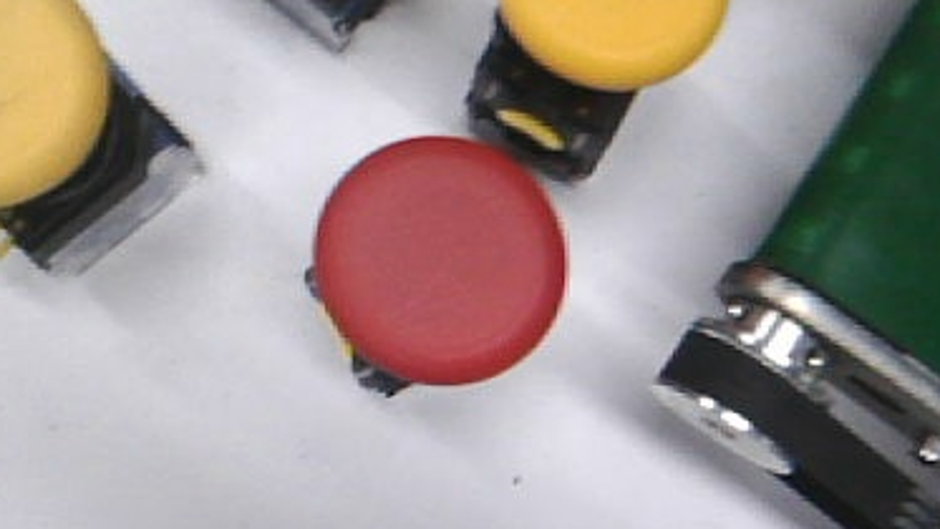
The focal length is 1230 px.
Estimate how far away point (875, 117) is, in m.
0.21
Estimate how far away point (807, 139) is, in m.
0.28
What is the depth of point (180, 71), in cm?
25.4
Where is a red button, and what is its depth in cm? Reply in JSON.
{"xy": [442, 250], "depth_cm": 18.7}
